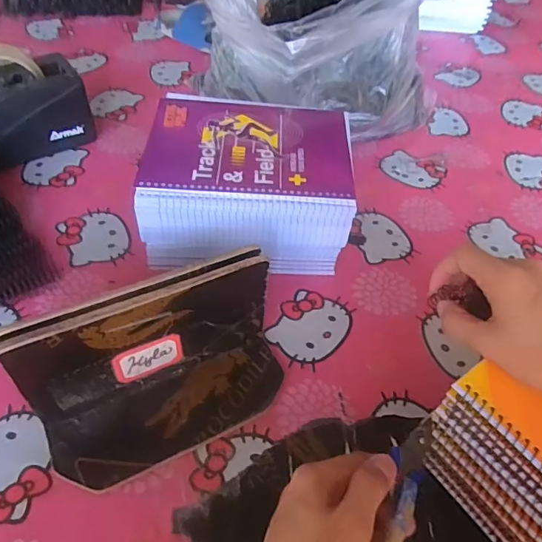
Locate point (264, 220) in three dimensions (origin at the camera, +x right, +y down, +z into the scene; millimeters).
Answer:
(-6, -47, 449)

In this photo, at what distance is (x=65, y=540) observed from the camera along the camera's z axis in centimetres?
34.4

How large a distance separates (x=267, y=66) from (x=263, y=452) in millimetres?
418

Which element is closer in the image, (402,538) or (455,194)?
(402,538)

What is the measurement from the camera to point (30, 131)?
593mm

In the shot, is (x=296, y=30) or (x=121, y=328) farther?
(x=296, y=30)

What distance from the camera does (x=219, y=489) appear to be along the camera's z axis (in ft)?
1.23

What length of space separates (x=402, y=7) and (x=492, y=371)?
0.48m

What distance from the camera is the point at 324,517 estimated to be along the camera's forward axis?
0.918 ft

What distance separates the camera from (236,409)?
1.349 feet

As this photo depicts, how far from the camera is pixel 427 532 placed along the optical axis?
0.36m

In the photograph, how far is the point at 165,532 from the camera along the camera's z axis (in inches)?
13.89

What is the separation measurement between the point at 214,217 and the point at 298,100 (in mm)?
221

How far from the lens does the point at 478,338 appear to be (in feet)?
1.06

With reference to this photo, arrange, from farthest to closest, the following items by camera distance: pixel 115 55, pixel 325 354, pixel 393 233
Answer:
pixel 115 55
pixel 393 233
pixel 325 354

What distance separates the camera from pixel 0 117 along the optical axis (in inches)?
22.08

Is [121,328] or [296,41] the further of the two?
[296,41]

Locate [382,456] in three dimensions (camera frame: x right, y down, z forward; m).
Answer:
(0.075, 0.125, 0.320)

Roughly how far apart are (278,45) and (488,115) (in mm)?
422

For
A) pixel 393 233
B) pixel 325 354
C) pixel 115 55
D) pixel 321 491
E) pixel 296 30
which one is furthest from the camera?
pixel 115 55

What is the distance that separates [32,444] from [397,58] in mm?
608

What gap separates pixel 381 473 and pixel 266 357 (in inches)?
6.56

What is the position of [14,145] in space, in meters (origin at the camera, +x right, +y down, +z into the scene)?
(-0.316, -0.155, 0.591)
